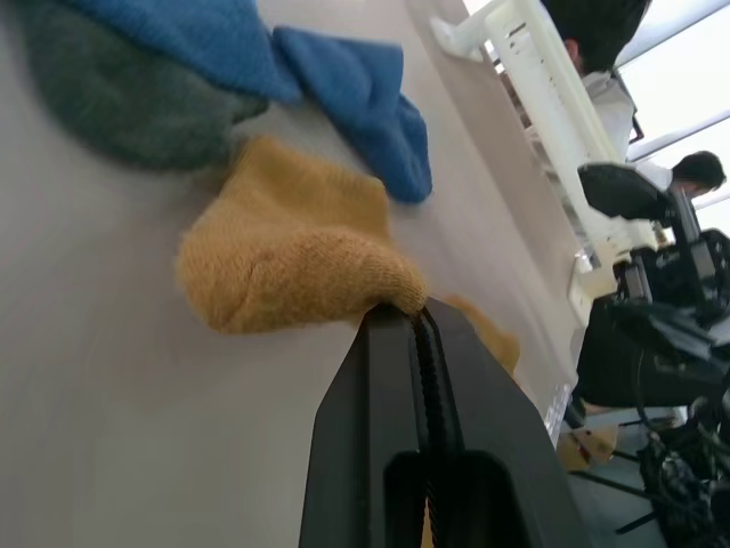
<question>Who's farther from the camera here, the spot at pixel [488, 254] or the spot at pixel [212, 200]?</question>
<answer>The spot at pixel [488, 254]</answer>
<question>Who's farther from the camera here, the spot at pixel [300, 109] or the spot at pixel [418, 204]?</question>
<answer>The spot at pixel [418, 204]</answer>
<question>Who's farther from the camera here, the spot at pixel [461, 402] or the spot at pixel [517, 234]?</question>
<answer>The spot at pixel [517, 234]</answer>
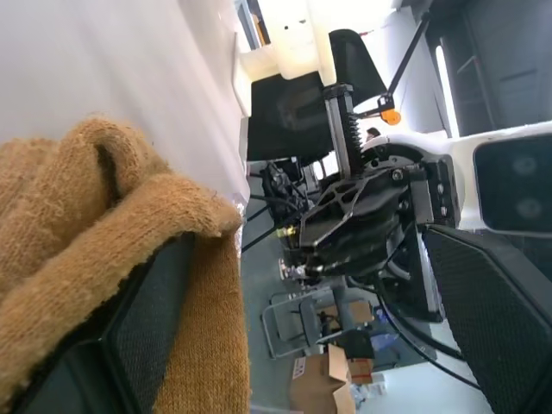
<question>Who's farther from the camera here, the spot at pixel [29, 343] or the spot at pixel [39, 72]?</question>
<answer>The spot at pixel [39, 72]</answer>
<question>Who's farther from the camera here, the spot at pixel [539, 386] or the spot at pixel [199, 346]?</question>
<answer>The spot at pixel [199, 346]</answer>
